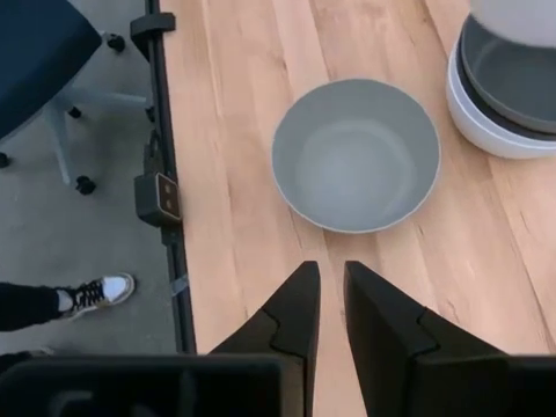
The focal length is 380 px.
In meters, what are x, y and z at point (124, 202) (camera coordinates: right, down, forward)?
(-0.555, -0.023, 1.405)

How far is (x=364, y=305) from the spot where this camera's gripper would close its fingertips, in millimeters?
25

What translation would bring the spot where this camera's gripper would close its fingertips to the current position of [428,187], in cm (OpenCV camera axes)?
(11.8, -3.8, 22.2)

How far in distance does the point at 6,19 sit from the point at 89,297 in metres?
0.841

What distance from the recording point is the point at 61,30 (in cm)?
104.6

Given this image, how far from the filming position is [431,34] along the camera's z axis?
1.422 ft

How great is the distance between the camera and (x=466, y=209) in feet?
1.197

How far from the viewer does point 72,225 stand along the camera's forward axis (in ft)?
4.649

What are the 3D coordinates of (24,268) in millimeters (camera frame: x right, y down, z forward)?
(-904, 214, 1397)

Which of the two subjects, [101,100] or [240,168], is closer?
[240,168]

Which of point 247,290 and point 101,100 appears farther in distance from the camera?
point 101,100

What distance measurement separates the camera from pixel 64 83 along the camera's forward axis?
1.108 meters

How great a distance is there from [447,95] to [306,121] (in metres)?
0.143

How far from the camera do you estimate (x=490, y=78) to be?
0.342 metres

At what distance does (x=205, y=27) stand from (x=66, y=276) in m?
1.175

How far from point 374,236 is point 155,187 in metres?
0.224

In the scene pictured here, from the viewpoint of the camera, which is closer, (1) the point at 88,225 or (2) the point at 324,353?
(2) the point at 324,353

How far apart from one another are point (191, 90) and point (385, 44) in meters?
0.241

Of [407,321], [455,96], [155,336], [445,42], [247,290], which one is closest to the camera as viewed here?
[407,321]

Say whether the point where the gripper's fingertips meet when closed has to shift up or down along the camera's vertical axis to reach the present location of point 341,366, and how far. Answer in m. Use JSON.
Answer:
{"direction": "down", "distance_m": 0.127}

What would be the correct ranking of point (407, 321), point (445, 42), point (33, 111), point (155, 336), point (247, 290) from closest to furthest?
point (407, 321) < point (247, 290) < point (445, 42) < point (33, 111) < point (155, 336)

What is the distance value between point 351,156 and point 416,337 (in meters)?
0.356

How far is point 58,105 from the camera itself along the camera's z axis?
1423 mm

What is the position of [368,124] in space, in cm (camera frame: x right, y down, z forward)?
(10.0, -9.2, 40.8)

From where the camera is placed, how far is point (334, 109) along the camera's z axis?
0.403 m

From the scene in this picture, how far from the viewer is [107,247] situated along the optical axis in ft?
4.474

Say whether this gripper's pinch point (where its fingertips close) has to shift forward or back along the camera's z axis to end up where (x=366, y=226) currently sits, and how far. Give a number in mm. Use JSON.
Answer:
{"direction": "forward", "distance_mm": 256}
